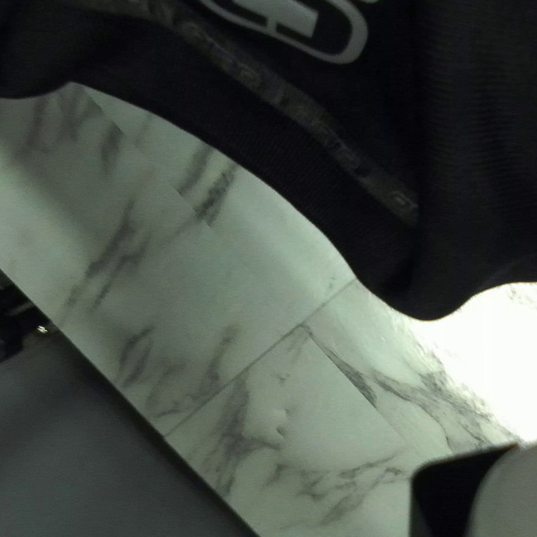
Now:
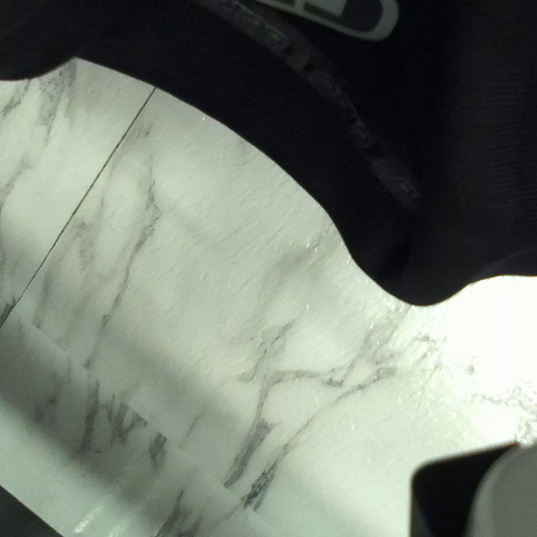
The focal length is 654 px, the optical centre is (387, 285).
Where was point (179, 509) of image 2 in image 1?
[126, 225]
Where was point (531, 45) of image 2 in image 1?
moved
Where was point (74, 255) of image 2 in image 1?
out of view
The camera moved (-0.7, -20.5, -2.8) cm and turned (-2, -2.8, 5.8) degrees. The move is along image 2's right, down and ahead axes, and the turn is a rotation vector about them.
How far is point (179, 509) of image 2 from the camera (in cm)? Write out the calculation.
Same point in image 1: (126, 225)
Lens distortion: small
With the camera's turn undone = (126, 225) rotated by (2, 2.8, -5.8) degrees = (156, 228)
Shift in y = 228 − 509 = -281 px
Pixels from centre = 228 − 285 = -57 px
Depth = (focal length × move down − pixels from centre × move ahead) ÷ shift = (654 × (-20.5) − (-57) × (-2.8)) ÷ (-281) = (-13407 − 159.6) ÷ (-281) = -13566.6 ÷ (-281) = 48.3 cm
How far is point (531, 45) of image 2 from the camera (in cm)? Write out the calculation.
Same point in image 1: it moved, so can't triangulate
Depth ≈ 13.2 cm
